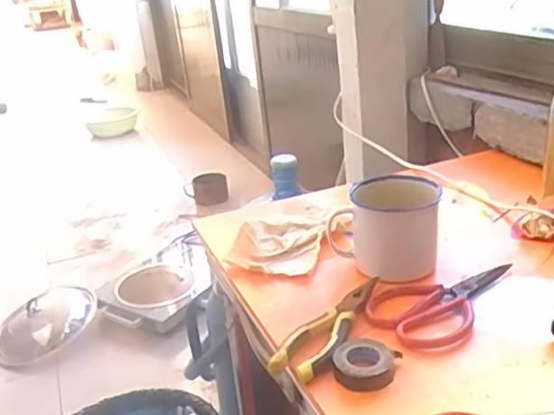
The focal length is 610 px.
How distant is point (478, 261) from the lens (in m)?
0.718

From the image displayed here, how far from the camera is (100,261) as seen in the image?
2.001 metres

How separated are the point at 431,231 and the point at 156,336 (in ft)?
3.531

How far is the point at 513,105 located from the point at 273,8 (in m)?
1.076

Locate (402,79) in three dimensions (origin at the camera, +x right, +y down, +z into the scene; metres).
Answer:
(0.240, -0.245, 1.162)

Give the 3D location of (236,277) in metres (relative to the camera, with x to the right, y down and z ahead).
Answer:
(-0.049, 0.086, 0.748)

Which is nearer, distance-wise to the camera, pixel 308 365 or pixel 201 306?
pixel 308 365

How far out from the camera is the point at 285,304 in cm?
68.8

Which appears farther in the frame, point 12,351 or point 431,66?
point 12,351

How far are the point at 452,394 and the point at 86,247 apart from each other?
1.727 meters

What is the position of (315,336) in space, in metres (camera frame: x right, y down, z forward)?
(0.039, 0.130, 0.613)

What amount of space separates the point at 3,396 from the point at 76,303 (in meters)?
0.299

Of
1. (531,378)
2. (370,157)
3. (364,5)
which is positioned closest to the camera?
(531,378)

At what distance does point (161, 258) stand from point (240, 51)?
803mm

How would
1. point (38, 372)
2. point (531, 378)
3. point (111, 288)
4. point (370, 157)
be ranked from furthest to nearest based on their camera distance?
point (111, 288), point (38, 372), point (370, 157), point (531, 378)

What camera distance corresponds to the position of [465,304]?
630 mm

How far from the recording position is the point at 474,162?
998mm

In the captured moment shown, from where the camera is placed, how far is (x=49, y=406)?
1453 mm

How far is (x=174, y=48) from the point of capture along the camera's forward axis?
2.661 m

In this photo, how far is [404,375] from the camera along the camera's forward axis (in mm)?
553

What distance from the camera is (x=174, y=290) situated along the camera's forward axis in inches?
64.88

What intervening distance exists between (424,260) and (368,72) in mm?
567

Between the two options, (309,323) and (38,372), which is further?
(38,372)
